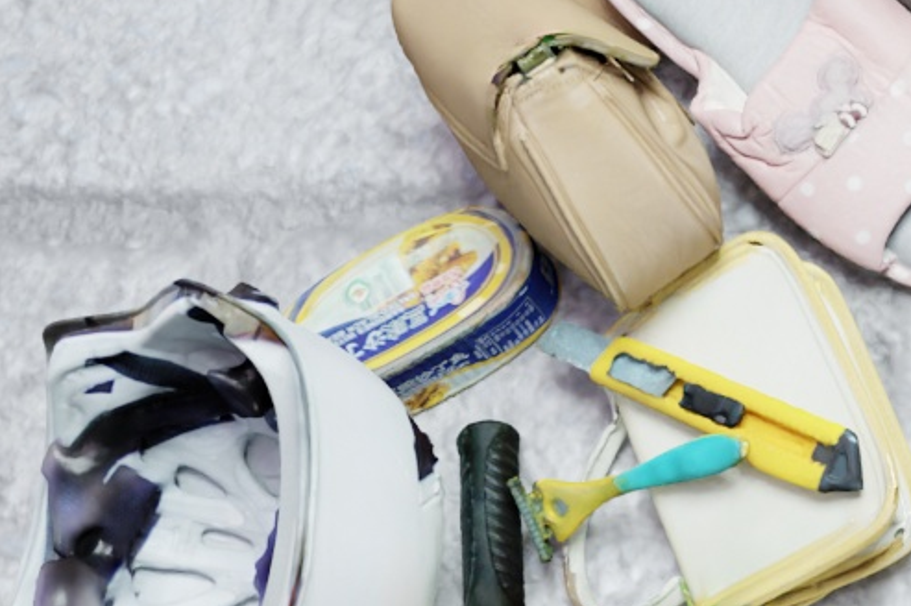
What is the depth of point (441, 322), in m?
0.838
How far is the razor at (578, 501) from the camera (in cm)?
77.2
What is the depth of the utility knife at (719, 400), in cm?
77.2
